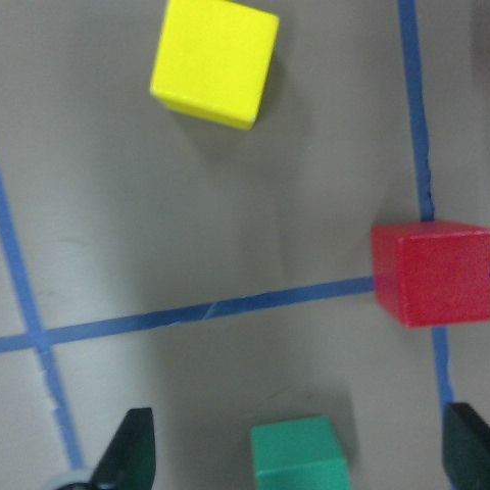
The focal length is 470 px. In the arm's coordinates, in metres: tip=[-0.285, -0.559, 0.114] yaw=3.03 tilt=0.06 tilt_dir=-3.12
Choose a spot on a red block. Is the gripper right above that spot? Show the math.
Red block: pixel (433, 267)
Where the gripper would land: (266, 320)
Gap right in the image ≈ 0.081 m
Gap up in the image ≈ 0.037 m
Image right, in the arm's axes = (cos(yaw), sin(yaw)) = (cos(3.03), sin(3.03)) = (-0.994, 0.111)
Image up, in the arm's axes = (-sin(yaw), cos(yaw)) = (-0.111, -0.994)
Move = gap right * image right + gap up * image up = 0.081 * (-0.994, 0.111) + 0.037 * (-0.111, -0.994) = (-0.085, -0.028) m
New position = tip + move = (-0.285, -0.559) + (-0.085, -0.028) = (-0.370, -0.587) m
Length of the move = sqrt((-0.085)^2 + (-0.028)^2) = 0.089 m
Lined up (within 0.02 m)? 0.089 >= 0.02, so no
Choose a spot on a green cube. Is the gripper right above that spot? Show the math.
Green cube: pixel (297, 453)
Where the gripper would land: (266, 320)
Gap right in the image ≈ 0.014 m
Gap up in the image ≈ -0.068 m
Image right, in the arm's axes = (cos(yaw), sin(yaw)) = (cos(3.03), sin(3.03)) = (-0.994, 0.111)
Image up, in the arm's axes = (-sin(yaw), cos(yaw)) = (-0.111, -0.994)
Move = gap right * image right + gap up * image up = 0.014 * (-0.994, 0.111) + (-0.068) * (-0.111, -0.994) = (-0.006, 0.069) m
New position = tip + move = (-0.285, -0.559) + (-0.006, 0.069) = (-0.291, -0.490) m
Length of the move = sqrt((-0.006)^2 + 0.069^2) = 0.069 m
Lined up (within 0.02 m)? 0.069 >= 0.02, so no
